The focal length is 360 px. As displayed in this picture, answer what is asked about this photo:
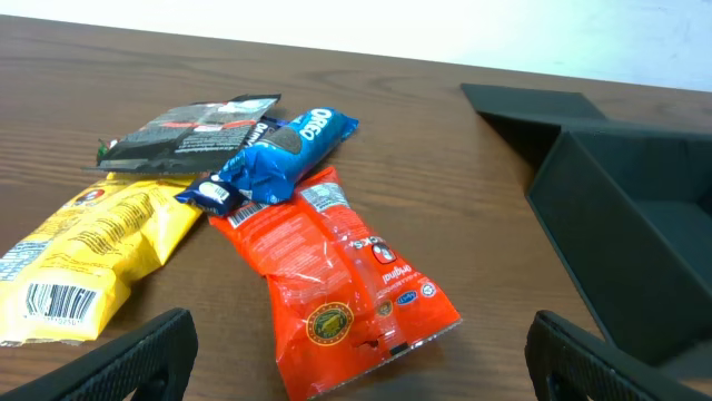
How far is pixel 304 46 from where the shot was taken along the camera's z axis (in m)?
0.578

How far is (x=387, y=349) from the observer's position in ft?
0.723

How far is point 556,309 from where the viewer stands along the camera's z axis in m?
0.271

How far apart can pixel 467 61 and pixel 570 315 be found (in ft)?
1.514

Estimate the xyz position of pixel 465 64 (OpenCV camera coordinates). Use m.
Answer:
(0.179, -0.229, 0.603)

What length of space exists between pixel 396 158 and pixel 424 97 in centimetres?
15.4

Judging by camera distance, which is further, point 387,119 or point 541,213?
point 387,119

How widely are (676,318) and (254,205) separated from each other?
272 millimetres

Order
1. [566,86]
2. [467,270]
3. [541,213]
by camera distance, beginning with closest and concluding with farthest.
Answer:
[467,270] → [541,213] → [566,86]

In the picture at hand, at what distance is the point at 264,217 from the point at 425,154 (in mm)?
209

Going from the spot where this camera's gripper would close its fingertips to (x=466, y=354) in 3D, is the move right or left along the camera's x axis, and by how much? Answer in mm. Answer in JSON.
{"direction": "right", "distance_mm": 72}

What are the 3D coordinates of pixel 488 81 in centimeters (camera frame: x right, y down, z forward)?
(20.1, -18.4, 55.5)

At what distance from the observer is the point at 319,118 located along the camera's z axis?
0.331 meters

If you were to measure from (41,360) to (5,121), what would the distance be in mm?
278

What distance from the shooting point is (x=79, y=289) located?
0.190 metres

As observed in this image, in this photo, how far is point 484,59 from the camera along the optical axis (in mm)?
600

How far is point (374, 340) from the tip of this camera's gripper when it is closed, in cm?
13.4

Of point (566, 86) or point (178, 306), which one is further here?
point (566, 86)

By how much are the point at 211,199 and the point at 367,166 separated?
16.8cm

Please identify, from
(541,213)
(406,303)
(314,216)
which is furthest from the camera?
(541,213)

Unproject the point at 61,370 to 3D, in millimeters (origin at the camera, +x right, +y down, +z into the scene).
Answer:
(-52, 29, 62)

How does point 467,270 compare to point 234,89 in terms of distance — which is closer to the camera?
point 467,270

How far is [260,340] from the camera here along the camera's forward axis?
229 millimetres

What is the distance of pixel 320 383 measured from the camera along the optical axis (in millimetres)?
206

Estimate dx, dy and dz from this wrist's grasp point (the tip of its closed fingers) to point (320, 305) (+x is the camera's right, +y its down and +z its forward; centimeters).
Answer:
(-2.2, 2.8, 11.9)

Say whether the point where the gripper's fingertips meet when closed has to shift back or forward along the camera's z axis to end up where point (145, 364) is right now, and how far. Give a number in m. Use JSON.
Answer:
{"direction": "back", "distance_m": 0.020}

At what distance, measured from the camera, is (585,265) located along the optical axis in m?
0.281
